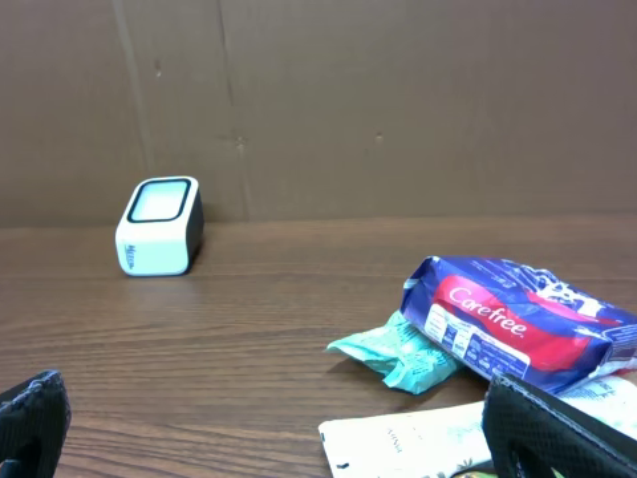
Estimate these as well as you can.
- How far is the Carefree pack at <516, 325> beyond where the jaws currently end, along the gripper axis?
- 15.0 centimetres
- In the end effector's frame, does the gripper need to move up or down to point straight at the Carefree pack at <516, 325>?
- Down
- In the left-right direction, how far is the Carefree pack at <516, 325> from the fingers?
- Right: 15.1 centimetres
